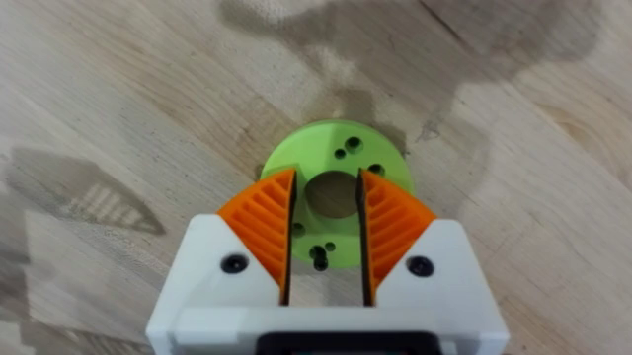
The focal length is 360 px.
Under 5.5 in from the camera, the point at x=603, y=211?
nope
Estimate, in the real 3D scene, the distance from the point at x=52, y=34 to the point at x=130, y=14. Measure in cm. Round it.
~5 cm
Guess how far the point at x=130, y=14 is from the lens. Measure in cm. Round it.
~20 cm
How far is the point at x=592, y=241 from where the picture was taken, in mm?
~230 mm
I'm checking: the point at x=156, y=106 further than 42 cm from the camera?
nope
